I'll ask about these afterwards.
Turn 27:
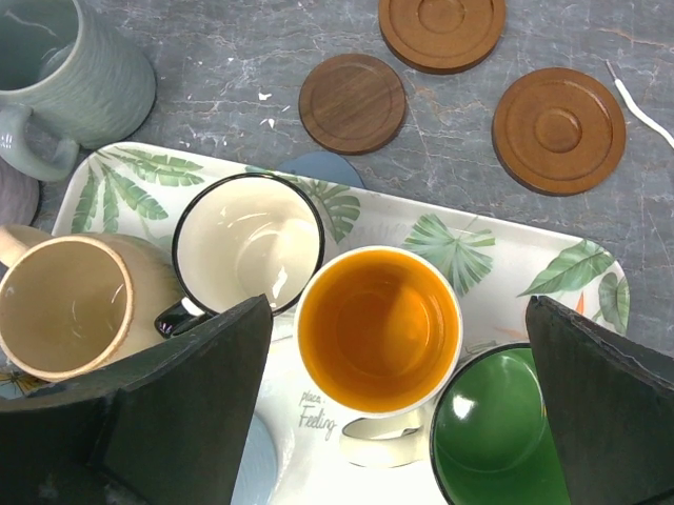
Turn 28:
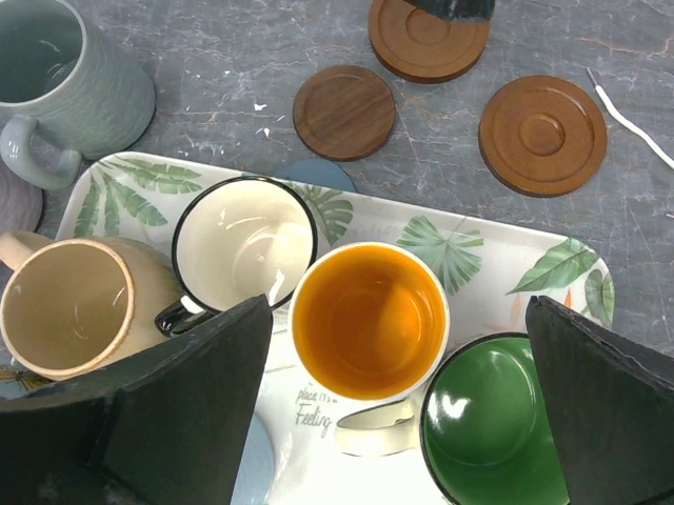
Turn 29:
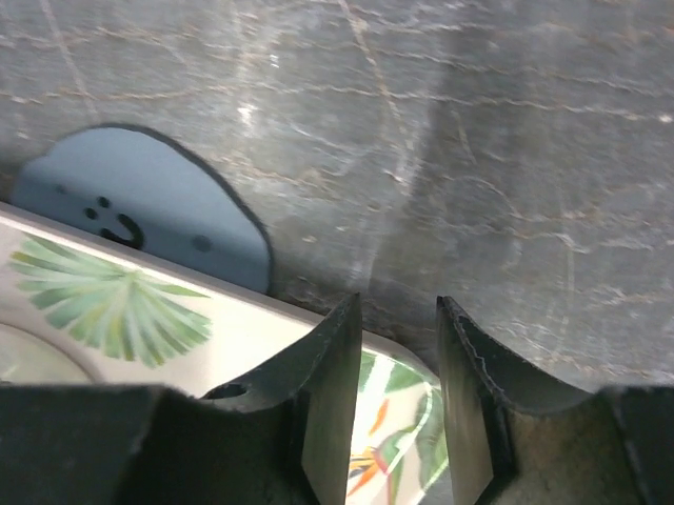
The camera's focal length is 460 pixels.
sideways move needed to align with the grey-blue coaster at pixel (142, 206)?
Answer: Left: 3.4in.
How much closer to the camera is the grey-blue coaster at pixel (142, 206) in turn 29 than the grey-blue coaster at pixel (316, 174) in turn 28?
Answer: 9.5in.
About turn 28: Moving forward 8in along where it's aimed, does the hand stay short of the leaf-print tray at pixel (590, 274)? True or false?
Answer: False.
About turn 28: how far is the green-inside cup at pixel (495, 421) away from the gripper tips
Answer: About 9.1in.
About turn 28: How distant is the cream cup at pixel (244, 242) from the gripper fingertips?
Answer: About 8.0in.
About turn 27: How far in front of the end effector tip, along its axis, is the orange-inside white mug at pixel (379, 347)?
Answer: About 3.2in.
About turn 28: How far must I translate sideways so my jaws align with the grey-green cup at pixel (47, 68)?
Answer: Left: 11.5in.
